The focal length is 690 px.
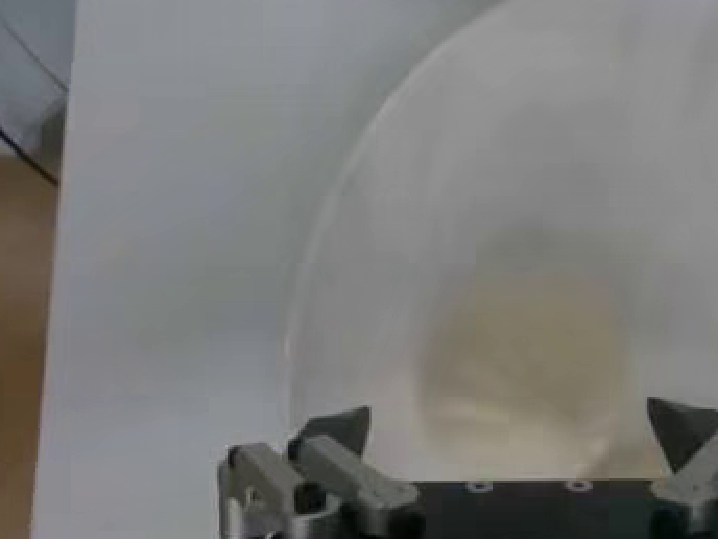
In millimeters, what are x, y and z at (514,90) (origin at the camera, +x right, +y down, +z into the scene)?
(56, -64, 239)

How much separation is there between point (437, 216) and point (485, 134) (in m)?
0.034

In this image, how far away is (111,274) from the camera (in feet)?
0.866

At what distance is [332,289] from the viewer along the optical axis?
0.250 meters

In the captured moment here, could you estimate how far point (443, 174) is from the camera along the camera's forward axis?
247 millimetres

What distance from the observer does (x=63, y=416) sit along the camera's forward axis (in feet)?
0.881

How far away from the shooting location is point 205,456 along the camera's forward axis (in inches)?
10.57

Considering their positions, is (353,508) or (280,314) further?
(280,314)

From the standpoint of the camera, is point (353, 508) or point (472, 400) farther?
point (472, 400)

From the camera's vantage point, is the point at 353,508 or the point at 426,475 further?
the point at 426,475

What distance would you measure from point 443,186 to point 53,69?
69.6cm

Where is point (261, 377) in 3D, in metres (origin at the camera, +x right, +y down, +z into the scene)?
(-0.034, 0.040, 0.266)

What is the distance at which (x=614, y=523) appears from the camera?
0.467 ft

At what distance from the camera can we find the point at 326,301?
0.820 ft

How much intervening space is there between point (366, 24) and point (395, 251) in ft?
0.278

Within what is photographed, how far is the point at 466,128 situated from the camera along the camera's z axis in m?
0.243

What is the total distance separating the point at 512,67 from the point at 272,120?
89mm

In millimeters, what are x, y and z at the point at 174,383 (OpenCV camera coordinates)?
(-66, 41, 267)

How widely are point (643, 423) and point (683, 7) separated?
15.9cm

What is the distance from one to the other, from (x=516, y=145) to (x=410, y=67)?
0.049 metres

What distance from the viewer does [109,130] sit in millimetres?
260
